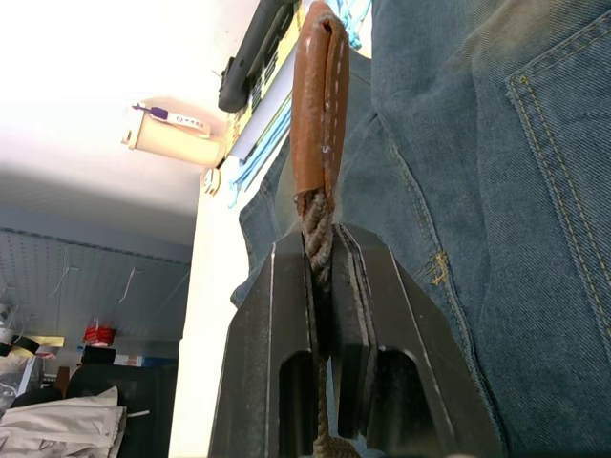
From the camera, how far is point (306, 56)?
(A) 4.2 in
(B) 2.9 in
B
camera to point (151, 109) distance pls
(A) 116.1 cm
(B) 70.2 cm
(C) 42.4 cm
B
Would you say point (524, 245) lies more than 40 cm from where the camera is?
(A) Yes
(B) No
B
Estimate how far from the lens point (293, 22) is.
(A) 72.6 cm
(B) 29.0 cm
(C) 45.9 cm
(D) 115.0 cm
C
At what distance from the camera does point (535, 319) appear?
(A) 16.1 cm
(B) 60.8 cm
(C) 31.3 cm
A
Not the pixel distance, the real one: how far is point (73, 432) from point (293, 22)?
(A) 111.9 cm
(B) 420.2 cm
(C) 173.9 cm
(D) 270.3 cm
A
